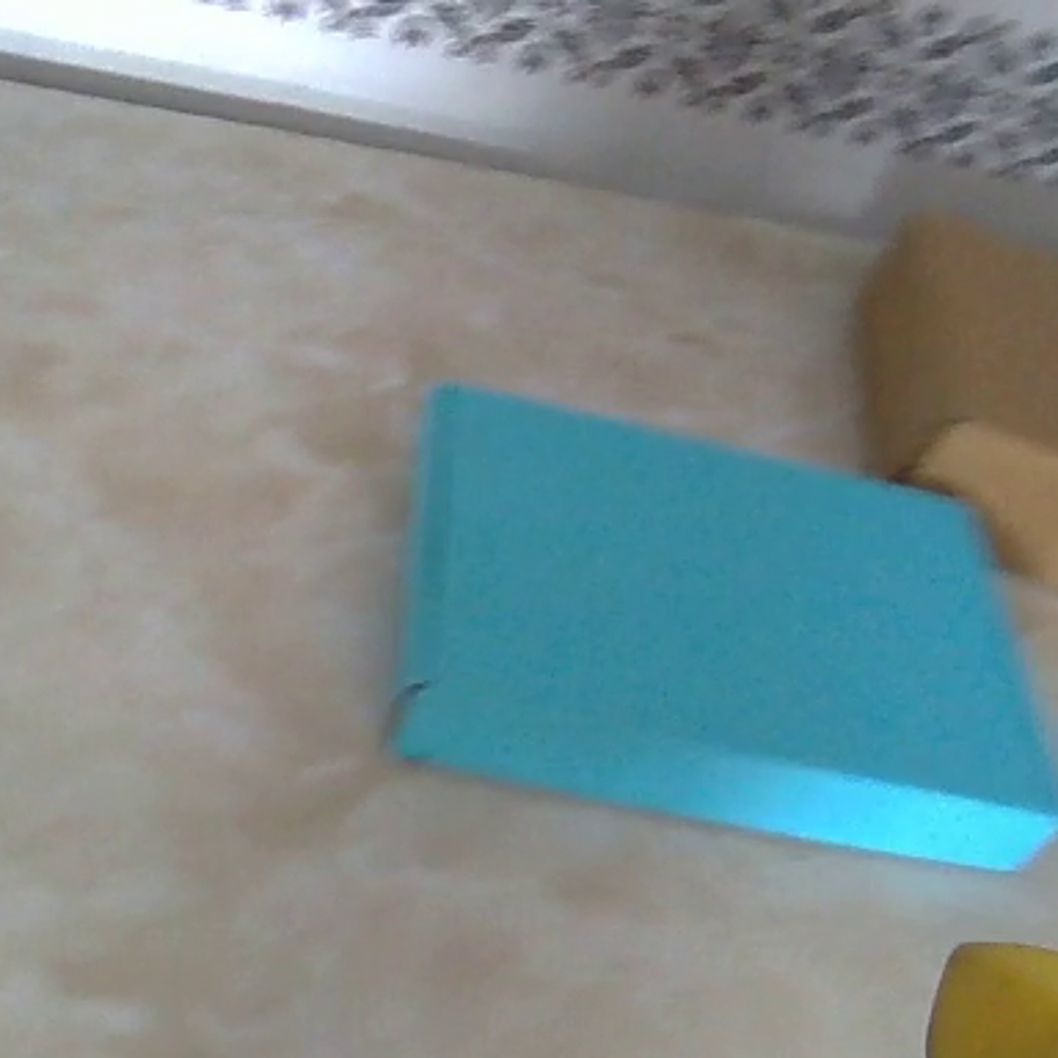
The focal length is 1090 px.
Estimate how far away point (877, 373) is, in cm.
46.4
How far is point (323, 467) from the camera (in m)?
0.373
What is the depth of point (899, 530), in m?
0.370
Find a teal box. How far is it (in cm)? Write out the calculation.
Pixel: (668, 624)
Endpoints: (408, 567), (1031, 698)
Apparent span = sqrt((1031 - 408)**2 + (698 - 567)**2) = 637 px
True span ~ 19.8 cm
Depth = focal length * true span / apparent span = 1090 * 19.8 / 637 = 33.9 cm
